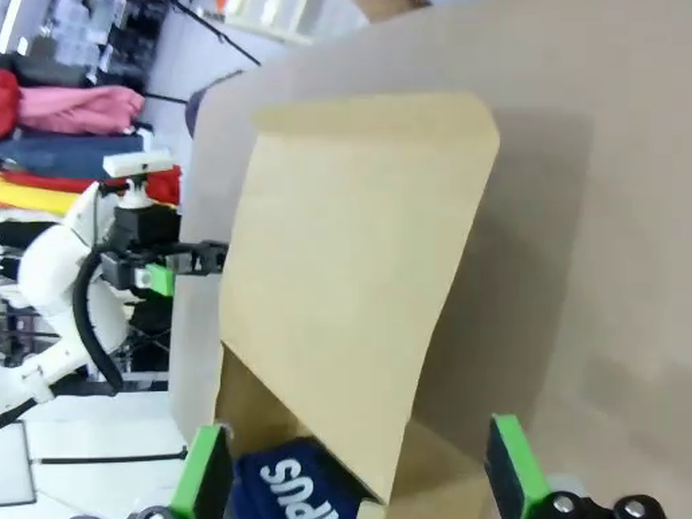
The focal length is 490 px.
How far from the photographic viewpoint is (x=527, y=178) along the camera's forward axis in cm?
26.3

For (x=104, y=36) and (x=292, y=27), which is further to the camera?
(x=104, y=36)

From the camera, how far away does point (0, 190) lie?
4.573 feet

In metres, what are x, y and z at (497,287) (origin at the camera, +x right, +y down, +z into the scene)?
(0.089, 0.015, 0.275)

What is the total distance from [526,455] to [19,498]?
1086 mm

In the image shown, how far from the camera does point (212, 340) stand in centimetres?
65.8

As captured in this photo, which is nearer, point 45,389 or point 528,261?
point 528,261

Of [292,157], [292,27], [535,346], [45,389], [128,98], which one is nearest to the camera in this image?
[535,346]

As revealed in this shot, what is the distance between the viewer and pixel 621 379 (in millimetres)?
204

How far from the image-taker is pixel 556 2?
24.7 centimetres

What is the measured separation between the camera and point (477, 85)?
0.298 meters

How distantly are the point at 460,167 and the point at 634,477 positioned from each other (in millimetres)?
170

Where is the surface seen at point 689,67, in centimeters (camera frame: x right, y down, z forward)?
(16.5, -9.6, 18.1)

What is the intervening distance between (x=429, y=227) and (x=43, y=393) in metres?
0.524

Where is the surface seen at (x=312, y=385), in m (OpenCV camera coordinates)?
(-0.020, 0.072, 0.274)

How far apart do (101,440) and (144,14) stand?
18.876 feet

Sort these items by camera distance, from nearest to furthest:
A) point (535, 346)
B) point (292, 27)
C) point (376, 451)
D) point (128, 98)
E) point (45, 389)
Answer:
point (376, 451) < point (535, 346) < point (45, 389) < point (128, 98) < point (292, 27)

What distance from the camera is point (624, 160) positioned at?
0.698 feet

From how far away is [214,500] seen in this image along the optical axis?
11.4cm

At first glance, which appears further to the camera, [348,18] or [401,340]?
[348,18]

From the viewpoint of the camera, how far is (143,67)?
19.060ft

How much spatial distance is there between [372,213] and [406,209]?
1.01 inches

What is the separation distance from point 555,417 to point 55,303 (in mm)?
513
